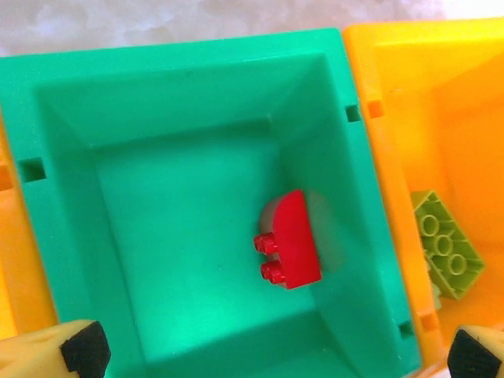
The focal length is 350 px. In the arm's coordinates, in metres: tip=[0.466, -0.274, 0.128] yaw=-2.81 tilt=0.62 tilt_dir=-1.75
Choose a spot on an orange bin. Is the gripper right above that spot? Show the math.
Orange bin: pixel (493, 112)
Going straight down, the gripper lands at: (213, 287)
Error right in the picture ~ 0.157 m
Error up in the picture ~ 0.102 m
Picture right, in the arm's axes = (cos(yaw), sin(yaw)) = (cos(-2.81), sin(-2.81)) = (-0.946, -0.326)
Picture up, in the arm's axes = (-sin(yaw), cos(yaw)) = (0.326, -0.946)
Move = error right * picture right + error up * picture up = 0.157 * (-0.946, -0.326) + 0.102 * (0.326, -0.946) = (-0.115, -0.148) m
New position = tip + move = (0.466, -0.274) + (-0.115, -0.148) = (0.351, -0.422) m
Distance to move = sqrt((-0.115)**2 + (-0.148)**2) = 0.187 m
Lined up (within 0.02 m)? 0.187 >= 0.02, so no
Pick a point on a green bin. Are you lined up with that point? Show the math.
Green bin: pixel (173, 103)
Going straight down, the gripper lands at: (213, 287)
Error right in the picture ~ -0.026 m
Error up in the picture ~ 0.085 m
Picture right, in the arm's axes = (cos(yaw), sin(yaw)) = (cos(-2.81), sin(-2.81)) = (-0.946, -0.326)
Picture up, in the arm's axes = (-sin(yaw), cos(yaw)) = (0.326, -0.946)
Move = error right * picture right + error up * picture up = -0.026 * (-0.946, -0.326) + 0.085 * (0.326, -0.946) = (0.052, -0.072) m
New position = tip + move = (0.466, -0.274) + (0.052, -0.072) = (0.518, -0.346) m
Distance to move = sqrt(0.052**2 + (-0.072)**2) = 0.089 m
Lined up (within 0.02 m)? 0.089 >= 0.02, so no
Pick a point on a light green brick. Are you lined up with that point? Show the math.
Light green brick: pixel (444, 245)
Going straight down, the gripper lands at: (213, 287)
Error right in the picture ~ 0.140 m
Error up in the picture ~ 0.024 m
Picture right, in the arm's axes = (cos(yaw), sin(yaw)) = (cos(-2.81), sin(-2.81)) = (-0.946, -0.326)
Picture up, in the arm's axes = (-sin(yaw), cos(yaw)) = (0.326, -0.946)
Move = error right * picture right + error up * picture up = 0.140 * (-0.946, -0.326) + 0.024 * (0.326, -0.946) = (-0.125, -0.068) m
New position = tip + move = (0.466, -0.274) + (-0.125, -0.068) = (0.341, -0.342) m
Distance to move = sqrt((-0.125)**2 + (-0.068)**2) = 0.142 m
Lined up (within 0.02 m)? 0.142 >= 0.02, so no
